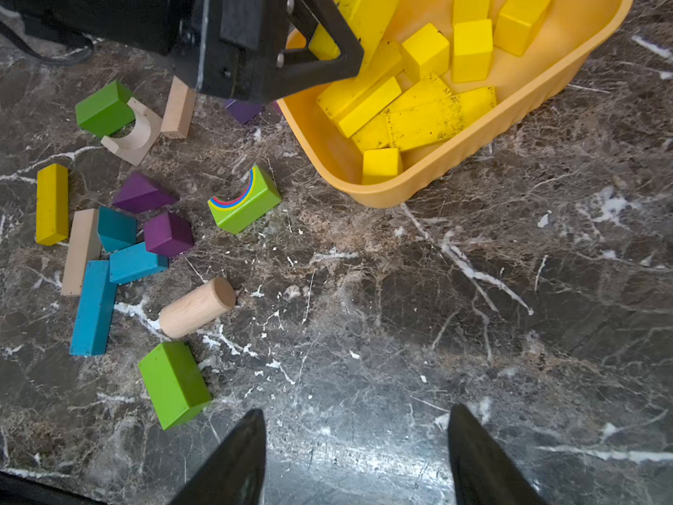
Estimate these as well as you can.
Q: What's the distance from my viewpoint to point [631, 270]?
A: That's 20.5 centimeters.
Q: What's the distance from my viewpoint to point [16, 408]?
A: That's 35.0 centimeters.
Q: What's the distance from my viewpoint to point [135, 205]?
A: That's 33.8 centimeters.
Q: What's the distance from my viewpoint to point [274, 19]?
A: That's 13.2 centimeters.
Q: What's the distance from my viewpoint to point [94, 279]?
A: That's 33.4 centimeters.
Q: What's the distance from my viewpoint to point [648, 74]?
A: That's 22.6 centimeters.
